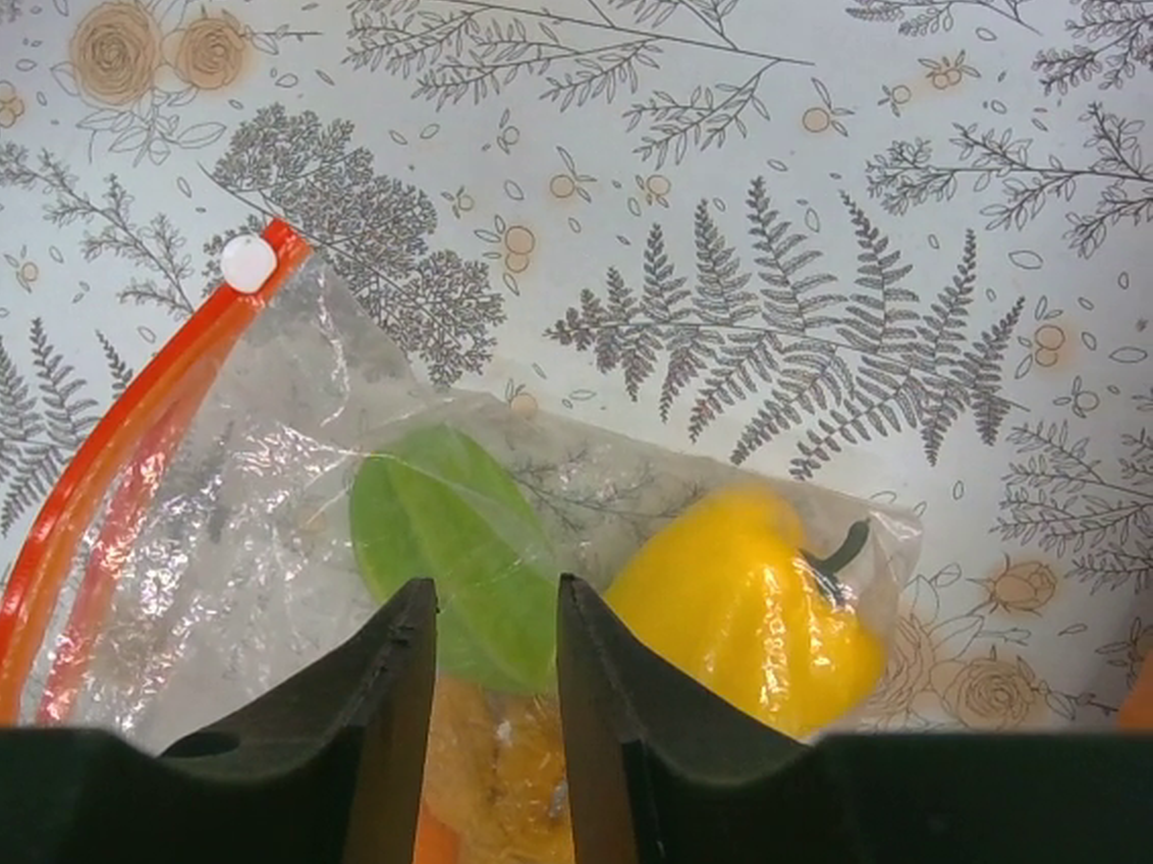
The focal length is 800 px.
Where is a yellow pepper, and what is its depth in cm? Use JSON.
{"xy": [720, 594], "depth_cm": 20.6}
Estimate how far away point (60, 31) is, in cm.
31.3
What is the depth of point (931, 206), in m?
0.264
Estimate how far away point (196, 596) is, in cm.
30.1
